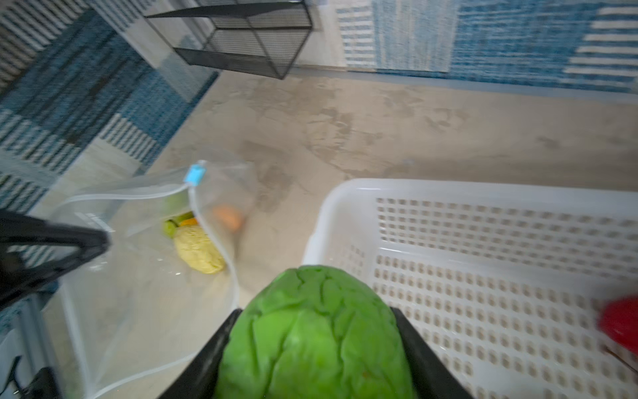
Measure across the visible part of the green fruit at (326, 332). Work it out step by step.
Actual size ≈ 5.4 cm
Edges: (230, 332), (398, 332)
Size in pixels = 398 − 230 = 168 px
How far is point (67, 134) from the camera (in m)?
0.498
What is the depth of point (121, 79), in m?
0.540
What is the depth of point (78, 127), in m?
0.507
